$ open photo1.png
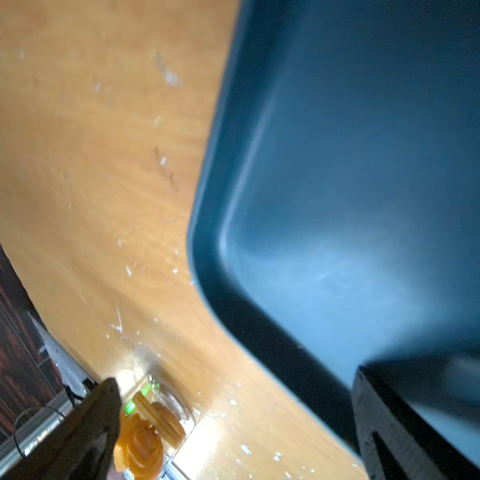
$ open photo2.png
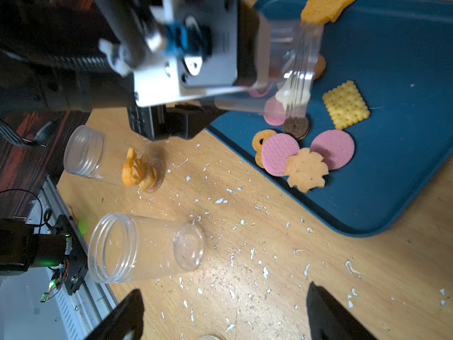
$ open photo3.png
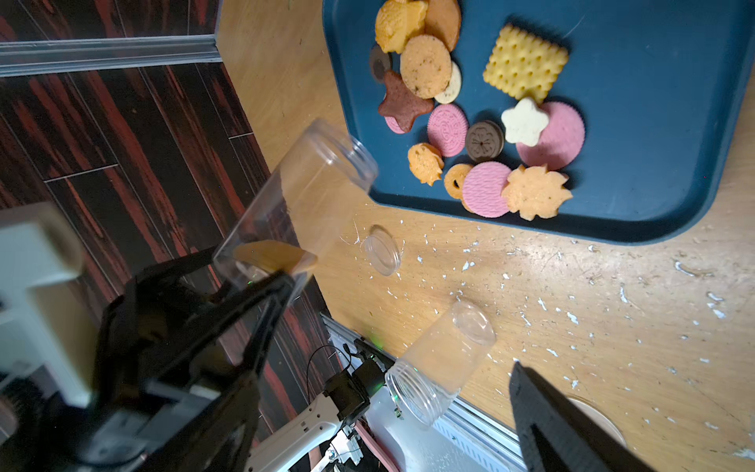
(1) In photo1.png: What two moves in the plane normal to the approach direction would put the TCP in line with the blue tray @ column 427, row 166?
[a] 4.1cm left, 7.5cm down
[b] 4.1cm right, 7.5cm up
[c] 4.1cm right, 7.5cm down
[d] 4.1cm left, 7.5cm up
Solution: [b]
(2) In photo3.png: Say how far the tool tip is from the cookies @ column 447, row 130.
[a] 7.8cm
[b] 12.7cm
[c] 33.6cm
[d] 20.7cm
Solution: [d]
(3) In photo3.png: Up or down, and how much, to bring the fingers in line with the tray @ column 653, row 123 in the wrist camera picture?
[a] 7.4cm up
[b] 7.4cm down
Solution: [a]
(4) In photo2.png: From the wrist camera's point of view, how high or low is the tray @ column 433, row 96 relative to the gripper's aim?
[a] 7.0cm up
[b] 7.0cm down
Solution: [a]
